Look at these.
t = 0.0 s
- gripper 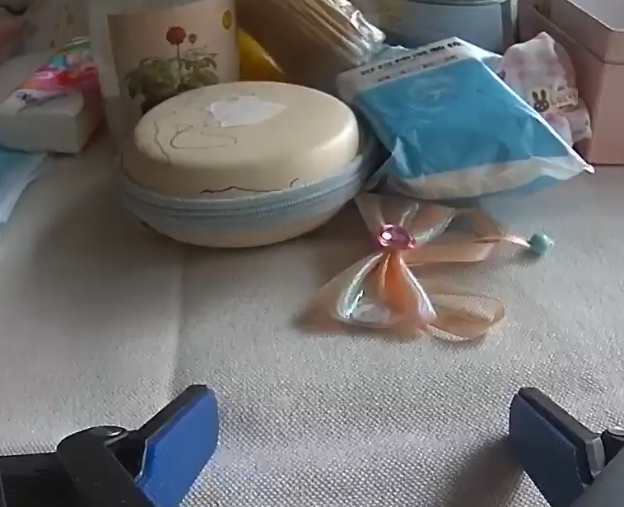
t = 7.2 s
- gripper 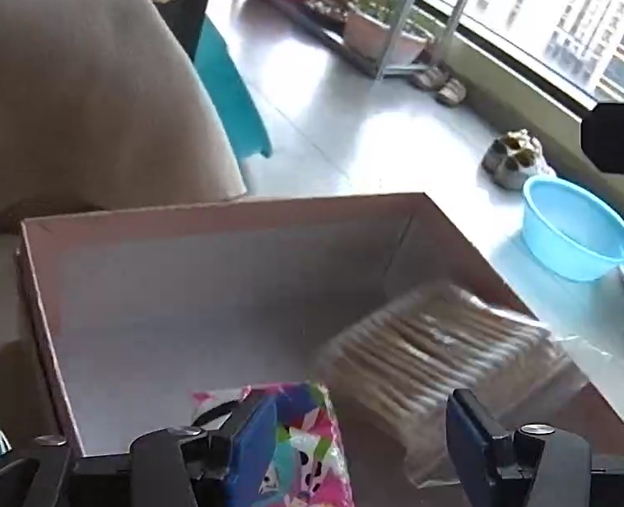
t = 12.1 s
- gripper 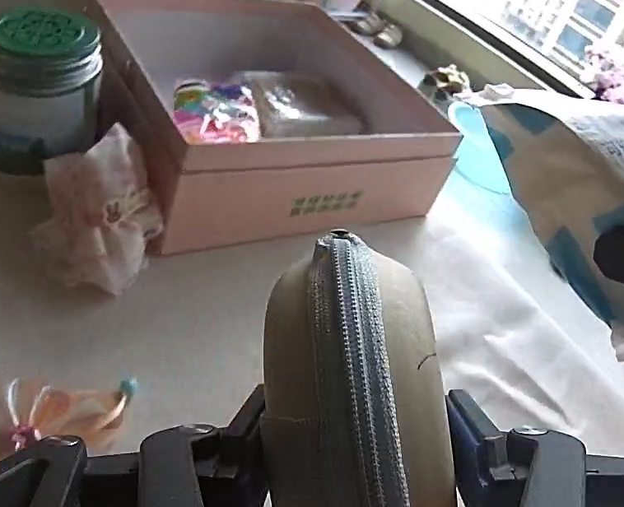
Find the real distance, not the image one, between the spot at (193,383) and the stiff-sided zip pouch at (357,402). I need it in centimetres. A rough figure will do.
18 cm.
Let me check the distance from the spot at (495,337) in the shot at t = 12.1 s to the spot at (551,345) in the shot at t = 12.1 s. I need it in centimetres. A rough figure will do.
4 cm.
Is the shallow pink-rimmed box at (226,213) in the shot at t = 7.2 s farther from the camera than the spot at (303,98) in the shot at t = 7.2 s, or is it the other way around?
The spot at (303,98) in the shot at t = 7.2 s.
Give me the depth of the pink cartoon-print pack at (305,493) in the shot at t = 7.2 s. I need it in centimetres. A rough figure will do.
20 cm.
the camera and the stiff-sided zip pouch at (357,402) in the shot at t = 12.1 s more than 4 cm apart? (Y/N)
Y.
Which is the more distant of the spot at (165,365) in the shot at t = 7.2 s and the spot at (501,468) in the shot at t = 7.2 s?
The spot at (165,365) in the shot at t = 7.2 s.
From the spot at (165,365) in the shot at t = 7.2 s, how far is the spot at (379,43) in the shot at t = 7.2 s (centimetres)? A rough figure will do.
194 cm.
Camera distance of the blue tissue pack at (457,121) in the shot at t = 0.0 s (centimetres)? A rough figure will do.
21 cm.
